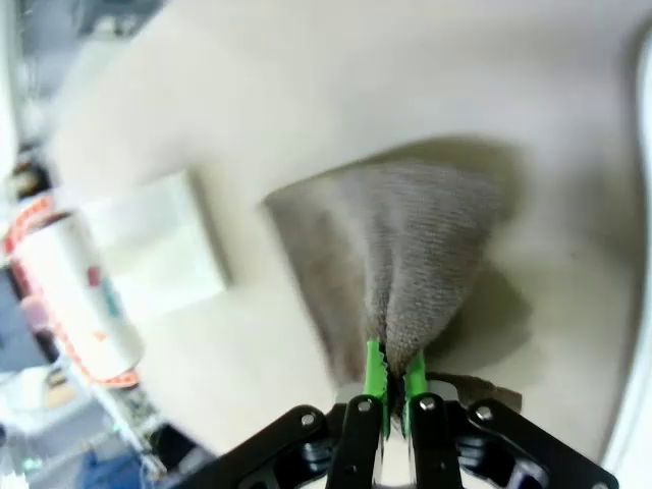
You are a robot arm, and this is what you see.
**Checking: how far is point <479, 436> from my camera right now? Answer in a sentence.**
The depth at point <479, 436> is 8 cm.

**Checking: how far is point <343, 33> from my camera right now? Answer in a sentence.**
The depth at point <343, 33> is 16 cm.

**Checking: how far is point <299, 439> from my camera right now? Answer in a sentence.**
The depth at point <299, 439> is 9 cm.

